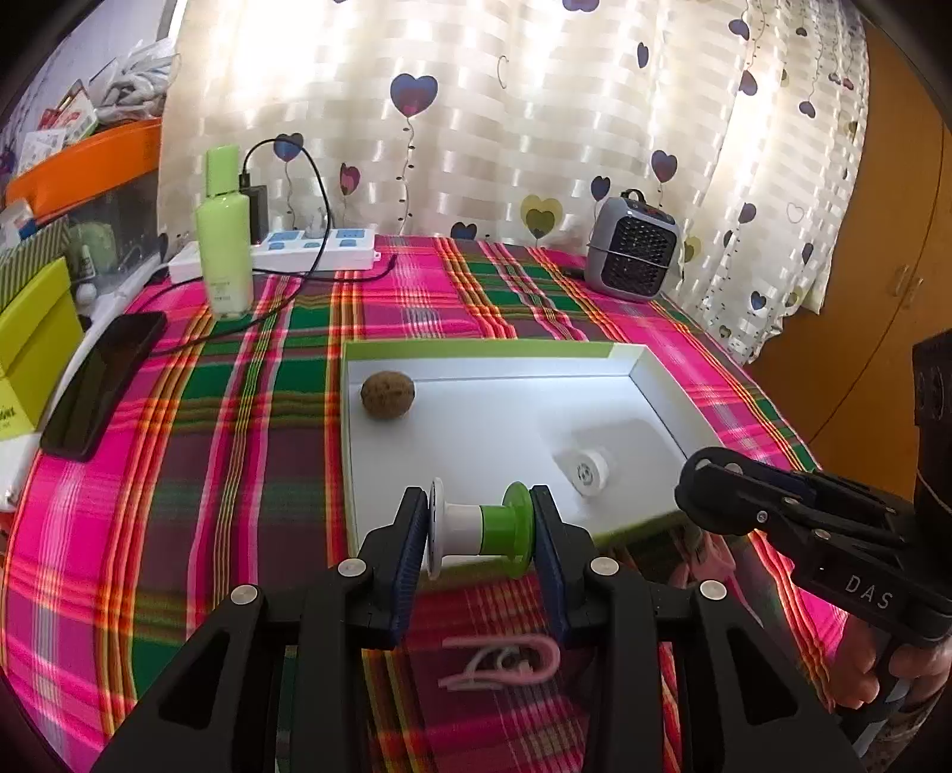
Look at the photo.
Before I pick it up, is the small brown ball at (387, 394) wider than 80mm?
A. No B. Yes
A
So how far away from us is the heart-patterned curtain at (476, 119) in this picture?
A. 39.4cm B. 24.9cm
A
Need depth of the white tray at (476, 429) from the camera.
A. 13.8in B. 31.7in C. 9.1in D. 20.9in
C
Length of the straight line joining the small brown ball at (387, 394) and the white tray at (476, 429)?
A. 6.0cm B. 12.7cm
A
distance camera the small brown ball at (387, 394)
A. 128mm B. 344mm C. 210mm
C
